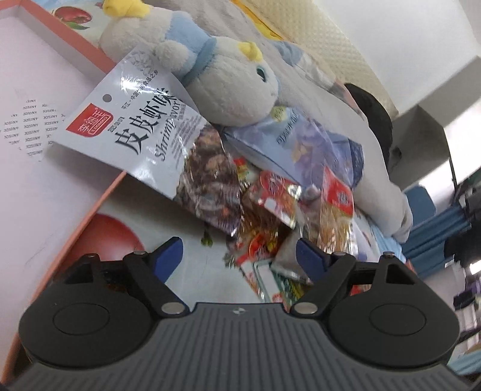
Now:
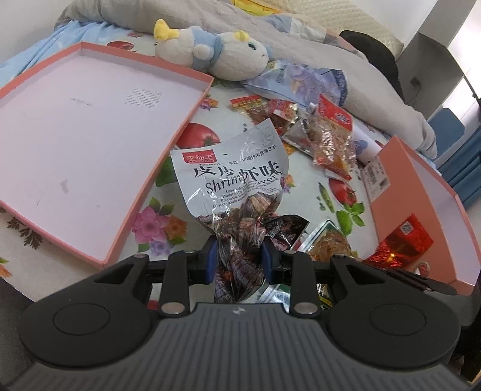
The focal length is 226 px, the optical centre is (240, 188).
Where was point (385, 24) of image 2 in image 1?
[387, 87]
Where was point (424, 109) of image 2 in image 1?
[399, 181]
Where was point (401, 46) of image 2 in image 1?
[395, 113]
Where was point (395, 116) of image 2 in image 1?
[385, 201]
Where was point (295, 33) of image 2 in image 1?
[300, 70]
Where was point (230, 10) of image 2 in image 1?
[239, 16]
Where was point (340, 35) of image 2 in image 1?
[346, 87]
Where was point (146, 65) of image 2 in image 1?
[78, 55]
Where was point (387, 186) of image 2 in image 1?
hidden
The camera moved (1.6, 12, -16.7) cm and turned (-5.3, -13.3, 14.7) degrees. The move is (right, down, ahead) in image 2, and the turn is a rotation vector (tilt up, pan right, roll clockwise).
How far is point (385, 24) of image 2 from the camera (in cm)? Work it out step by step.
Same point in image 1: (387, 87)
Lens distortion: too large to triangulate
Depth by eye ≈ 130.8 cm
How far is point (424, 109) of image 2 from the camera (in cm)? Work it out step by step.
Same point in image 1: (399, 181)
Lens distortion: too large to triangulate
Depth by eye ≈ 149.7 cm
